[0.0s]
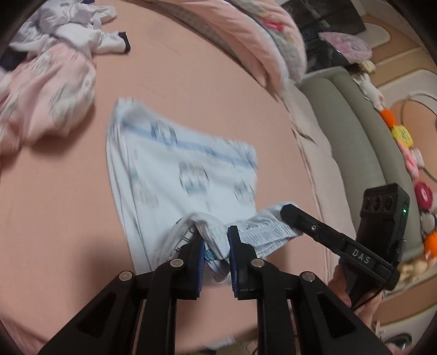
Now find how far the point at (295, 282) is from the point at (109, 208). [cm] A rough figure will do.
15cm
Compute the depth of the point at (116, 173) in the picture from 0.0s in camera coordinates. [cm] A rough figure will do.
14cm
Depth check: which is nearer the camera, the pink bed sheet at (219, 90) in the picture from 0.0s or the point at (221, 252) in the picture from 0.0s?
the point at (221, 252) in the picture from 0.0s
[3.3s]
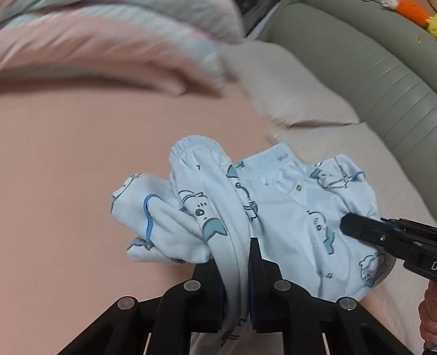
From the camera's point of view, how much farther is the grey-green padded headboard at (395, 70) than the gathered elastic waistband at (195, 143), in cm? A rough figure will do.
39cm
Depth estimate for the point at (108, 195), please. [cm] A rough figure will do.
28cm
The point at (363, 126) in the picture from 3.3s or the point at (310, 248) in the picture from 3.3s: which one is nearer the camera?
the point at (310, 248) in the picture from 3.3s
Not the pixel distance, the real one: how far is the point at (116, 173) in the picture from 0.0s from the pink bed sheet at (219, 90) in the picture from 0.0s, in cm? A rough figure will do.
29cm
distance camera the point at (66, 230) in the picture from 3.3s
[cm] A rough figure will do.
22cm
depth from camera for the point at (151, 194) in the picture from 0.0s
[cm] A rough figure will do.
16cm
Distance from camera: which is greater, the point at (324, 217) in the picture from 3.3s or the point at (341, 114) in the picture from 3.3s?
the point at (341, 114) in the picture from 3.3s
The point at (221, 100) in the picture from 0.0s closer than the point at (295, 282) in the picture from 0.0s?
no
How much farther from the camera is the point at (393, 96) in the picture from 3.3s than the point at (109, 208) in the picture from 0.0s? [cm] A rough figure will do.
42cm
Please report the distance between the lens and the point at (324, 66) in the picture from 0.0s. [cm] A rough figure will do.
151cm
